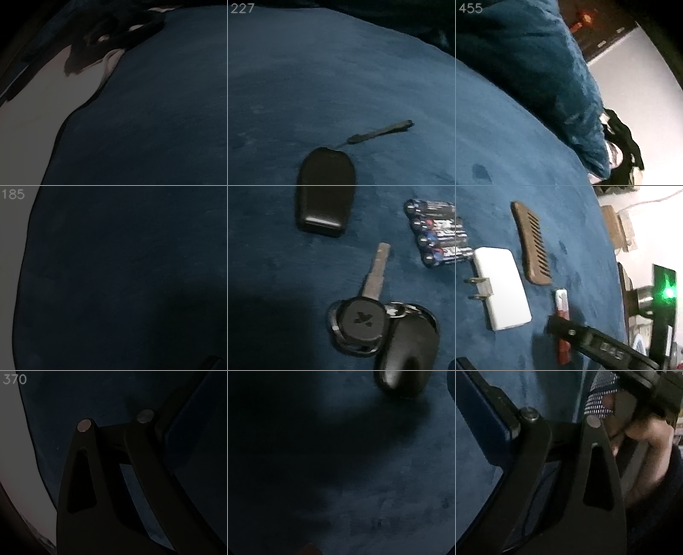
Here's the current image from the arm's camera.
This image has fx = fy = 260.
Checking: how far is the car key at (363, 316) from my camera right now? Around 0.138 m.
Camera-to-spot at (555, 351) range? Maybe 0.199 m.
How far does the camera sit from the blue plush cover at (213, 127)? Roughly 0.151 m from the viewpoint.
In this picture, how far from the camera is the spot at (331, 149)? About 0.162 m.
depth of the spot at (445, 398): Depth: 0.151 m.
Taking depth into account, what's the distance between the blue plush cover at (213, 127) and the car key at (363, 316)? My estimate is 0.168 m.
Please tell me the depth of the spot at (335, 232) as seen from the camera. Roughly 0.151 m.
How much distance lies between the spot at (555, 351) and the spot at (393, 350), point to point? Around 0.205 m.
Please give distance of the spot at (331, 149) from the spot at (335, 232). roughly 0.063 m
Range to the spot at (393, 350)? Looks like 0.143 m.
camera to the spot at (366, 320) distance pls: Somewhere near 0.137 m.
